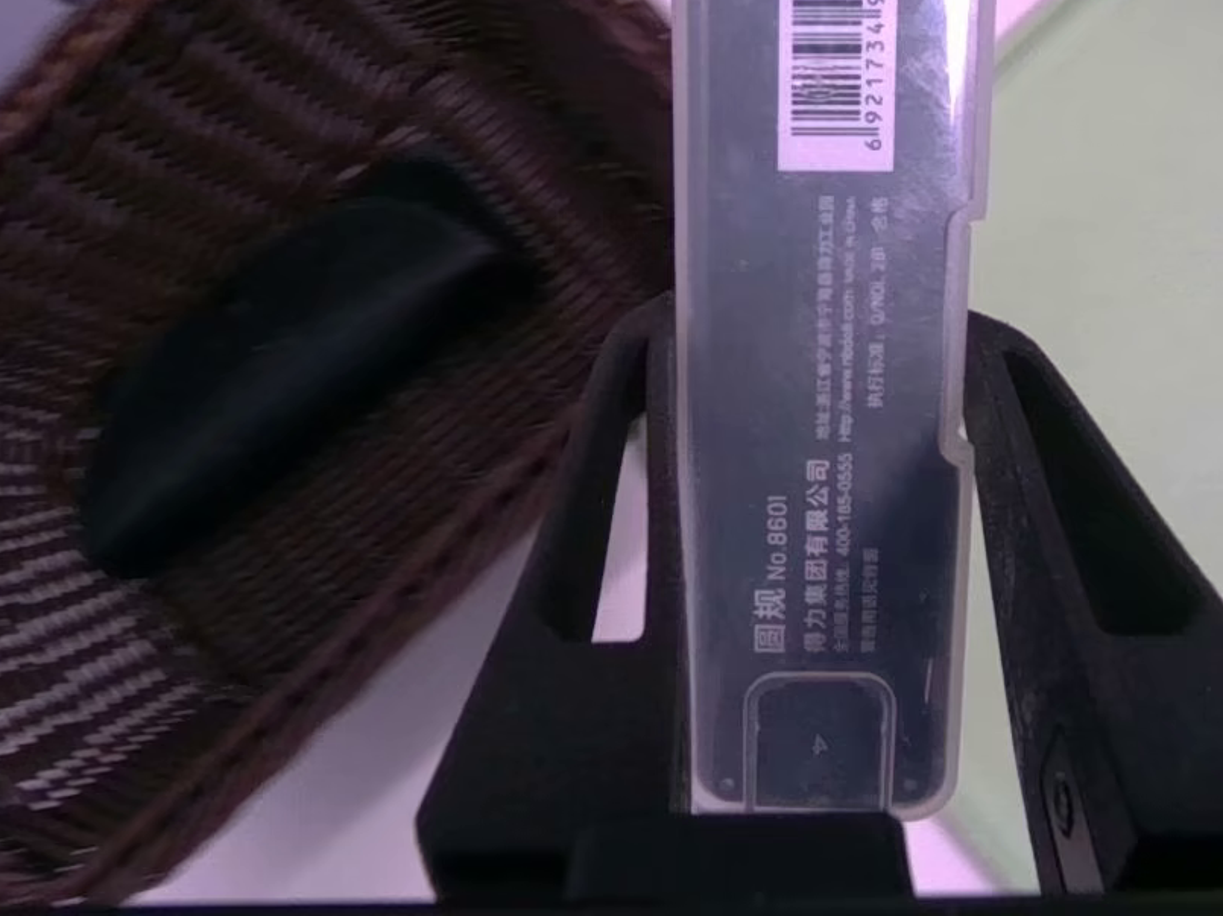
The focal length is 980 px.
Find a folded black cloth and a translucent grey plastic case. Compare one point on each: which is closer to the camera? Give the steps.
Folded black cloth: pixel (277, 356), depth ≈ 31.6 cm
Translucent grey plastic case: pixel (825, 356), depth ≈ 9.3 cm
Comparison: 9.3 < 31.6
Closer: translucent grey plastic case
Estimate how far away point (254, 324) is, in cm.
32.0
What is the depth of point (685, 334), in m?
0.09
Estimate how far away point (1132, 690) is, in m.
0.06
